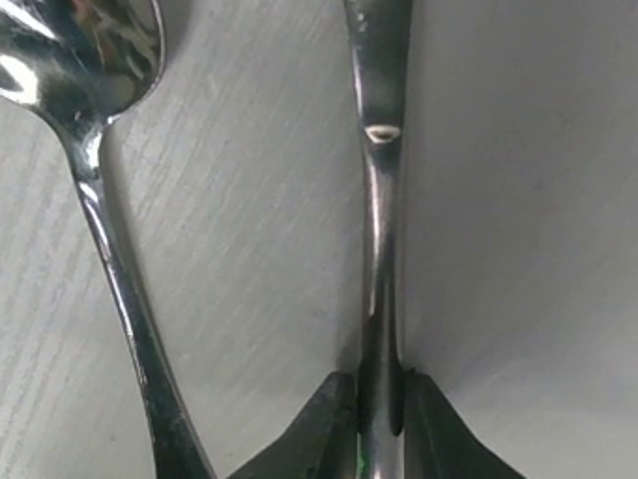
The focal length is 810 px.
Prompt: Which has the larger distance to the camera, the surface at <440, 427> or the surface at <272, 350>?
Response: The surface at <272, 350>.

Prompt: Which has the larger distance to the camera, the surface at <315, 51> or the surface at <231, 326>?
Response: The surface at <231, 326>.

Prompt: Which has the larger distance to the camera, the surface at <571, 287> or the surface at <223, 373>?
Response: The surface at <223, 373>.

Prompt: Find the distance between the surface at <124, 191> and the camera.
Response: 5.1 in.

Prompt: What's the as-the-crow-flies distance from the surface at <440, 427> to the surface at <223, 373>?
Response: 2.2 in.

